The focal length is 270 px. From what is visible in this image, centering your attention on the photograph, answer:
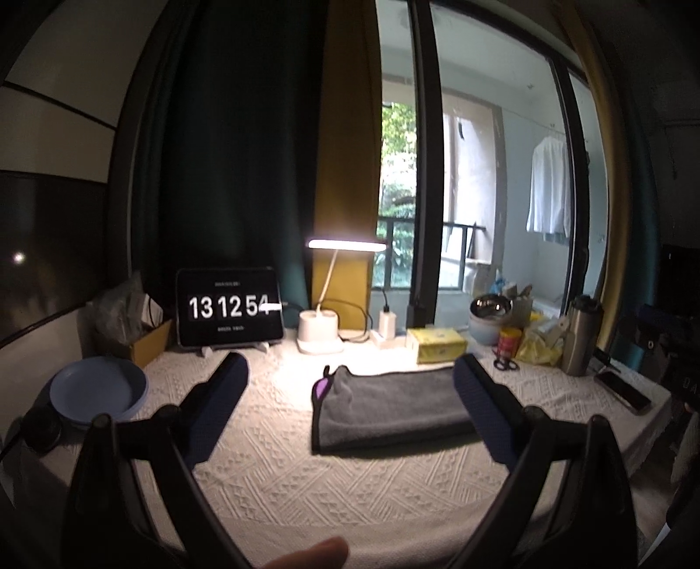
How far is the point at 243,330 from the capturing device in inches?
22.41

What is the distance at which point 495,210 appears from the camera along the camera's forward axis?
2188mm

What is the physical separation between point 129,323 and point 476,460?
0.61m

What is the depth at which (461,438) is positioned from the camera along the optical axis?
0.31 meters

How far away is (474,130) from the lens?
2.12 metres

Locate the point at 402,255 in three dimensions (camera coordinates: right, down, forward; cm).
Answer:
(58.1, -28.6, 278.6)

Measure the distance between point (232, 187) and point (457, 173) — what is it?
254.8 cm

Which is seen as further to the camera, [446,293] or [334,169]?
[446,293]

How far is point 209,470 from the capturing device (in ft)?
0.75

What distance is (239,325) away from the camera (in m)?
0.57

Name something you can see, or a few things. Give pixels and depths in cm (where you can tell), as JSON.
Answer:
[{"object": "yellow tissue pack", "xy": [437, 345], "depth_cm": 54.4}, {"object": "white textured tablecloth", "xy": [350, 481], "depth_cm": 24.7}, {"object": "grey towel", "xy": [389, 407], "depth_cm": 38.3}, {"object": "clock tablet", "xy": [228, 306], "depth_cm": 56.7}, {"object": "red can", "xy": [509, 342], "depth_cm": 53.9}, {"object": "phone", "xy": [623, 394]}]

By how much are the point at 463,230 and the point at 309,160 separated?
225.6 cm

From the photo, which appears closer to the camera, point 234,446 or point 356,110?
point 234,446

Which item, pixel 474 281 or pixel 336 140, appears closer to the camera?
pixel 336 140

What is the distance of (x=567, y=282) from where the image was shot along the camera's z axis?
0.97 m

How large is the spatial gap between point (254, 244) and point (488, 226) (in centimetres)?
234.5

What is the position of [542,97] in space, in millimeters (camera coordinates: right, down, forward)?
(2058, -1956, 1739)

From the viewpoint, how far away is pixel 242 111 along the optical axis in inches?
20.13
